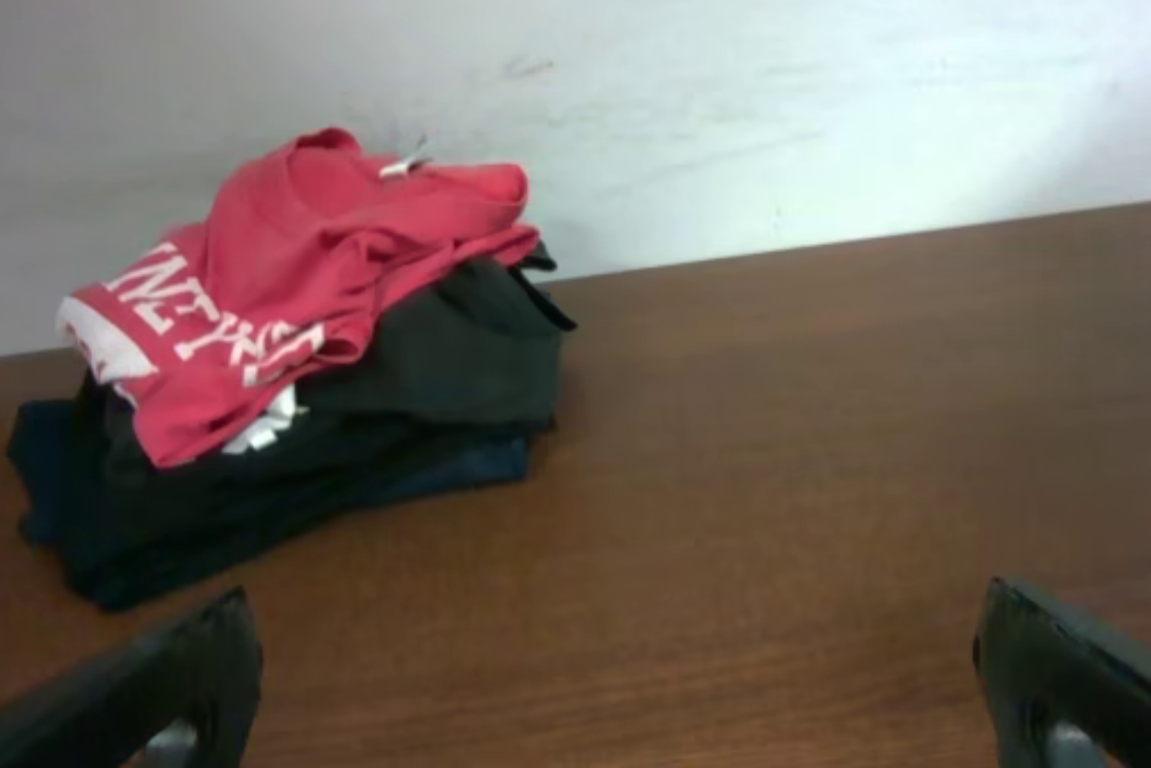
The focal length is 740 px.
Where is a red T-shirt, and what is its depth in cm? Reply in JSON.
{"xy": [247, 307], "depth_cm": 38.4}
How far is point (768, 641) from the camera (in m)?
0.294
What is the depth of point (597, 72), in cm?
55.6
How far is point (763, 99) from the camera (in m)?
0.571
